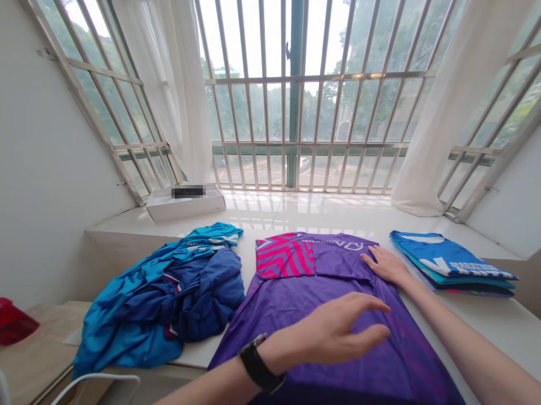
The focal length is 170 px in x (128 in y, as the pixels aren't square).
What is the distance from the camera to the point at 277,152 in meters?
1.150

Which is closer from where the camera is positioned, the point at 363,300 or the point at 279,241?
the point at 363,300

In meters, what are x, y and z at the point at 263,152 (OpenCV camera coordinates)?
(-0.042, -0.436, 1.162)

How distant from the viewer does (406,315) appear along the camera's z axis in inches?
13.18

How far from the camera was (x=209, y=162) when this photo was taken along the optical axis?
1.245 m

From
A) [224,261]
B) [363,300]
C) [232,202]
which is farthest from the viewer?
[232,202]

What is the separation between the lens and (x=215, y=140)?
1.149 m

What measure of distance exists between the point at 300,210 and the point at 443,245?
3.177ft

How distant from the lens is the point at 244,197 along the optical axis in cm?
142.7

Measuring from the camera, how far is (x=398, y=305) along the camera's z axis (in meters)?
0.356

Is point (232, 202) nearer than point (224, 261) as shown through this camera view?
No

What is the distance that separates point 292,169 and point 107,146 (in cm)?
100.1

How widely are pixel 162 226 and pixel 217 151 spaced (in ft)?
2.333

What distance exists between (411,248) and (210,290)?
545mm

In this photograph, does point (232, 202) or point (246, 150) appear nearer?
point (246, 150)

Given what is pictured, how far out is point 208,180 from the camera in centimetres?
134.6

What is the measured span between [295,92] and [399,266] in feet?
3.791

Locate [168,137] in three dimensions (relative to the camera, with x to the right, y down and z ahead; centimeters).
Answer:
(-67.0, -56.4, 120.5)

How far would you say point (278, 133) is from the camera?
115.5 centimetres

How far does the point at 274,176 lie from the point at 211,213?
53.8 centimetres

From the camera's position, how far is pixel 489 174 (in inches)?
25.47

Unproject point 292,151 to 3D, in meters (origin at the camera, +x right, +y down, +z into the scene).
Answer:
(0.144, -0.443, 1.129)

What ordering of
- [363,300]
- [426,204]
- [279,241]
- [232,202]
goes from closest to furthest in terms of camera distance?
[363,300]
[279,241]
[426,204]
[232,202]
